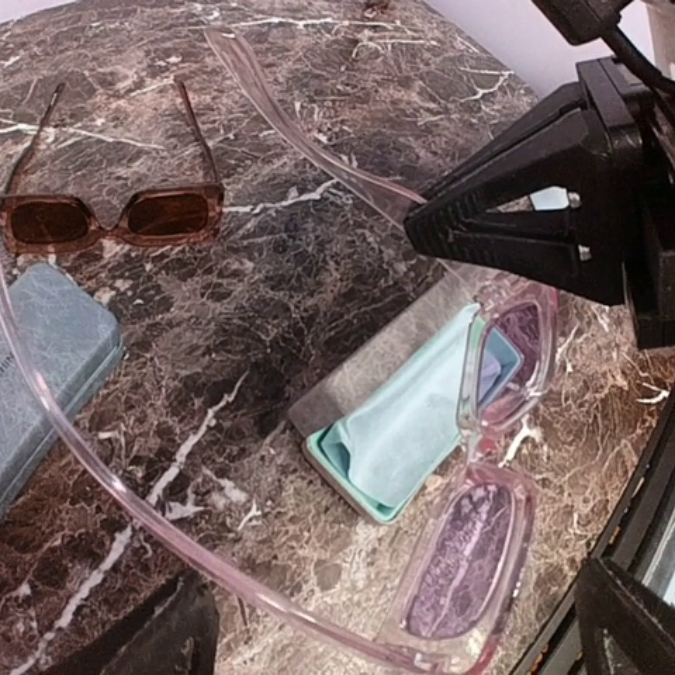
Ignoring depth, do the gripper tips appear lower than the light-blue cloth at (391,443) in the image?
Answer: yes
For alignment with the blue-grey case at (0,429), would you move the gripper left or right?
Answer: left
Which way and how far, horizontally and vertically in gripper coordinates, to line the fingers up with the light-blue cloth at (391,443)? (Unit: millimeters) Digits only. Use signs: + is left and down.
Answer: 1, 78
